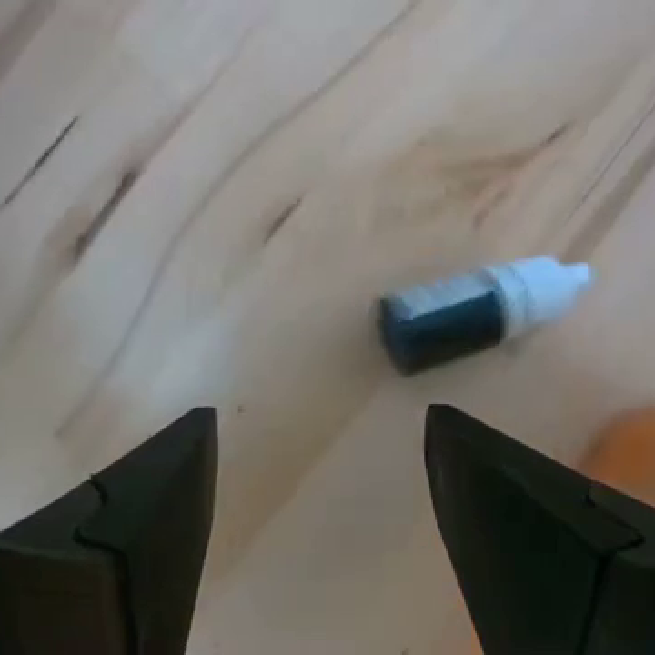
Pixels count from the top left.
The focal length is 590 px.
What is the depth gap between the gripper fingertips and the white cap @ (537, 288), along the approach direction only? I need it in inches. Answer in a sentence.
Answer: The approach-axis offset between the TCP and the white cap @ (537, 288) is 1.2 inches.
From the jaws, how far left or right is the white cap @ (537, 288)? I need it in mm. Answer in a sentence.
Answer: The lateral shift required before the jaws line up with the white cap @ (537, 288) is 50 millimeters to the right.
